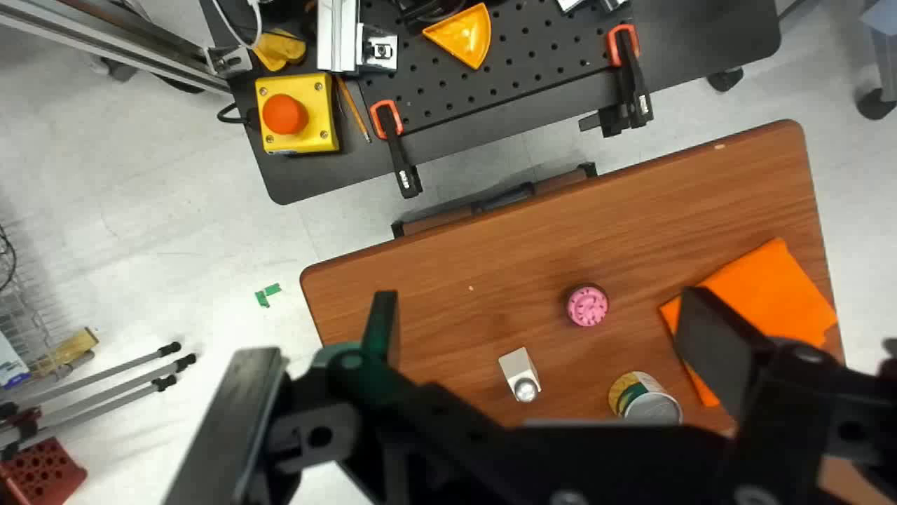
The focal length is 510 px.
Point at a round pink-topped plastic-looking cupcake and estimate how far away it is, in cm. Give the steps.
Pixel: (588, 306)
Endpoints: (565, 306), (608, 306)
Size in pixels = 608 - 565 = 43 px
Real size ≈ 4.8 cm
Distance from the camera = focal length * real size / size in pixels = 510 * 4.8 / 43 = 56.9 cm
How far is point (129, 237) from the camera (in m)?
1.33
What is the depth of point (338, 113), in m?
0.58
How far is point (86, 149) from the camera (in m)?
1.29
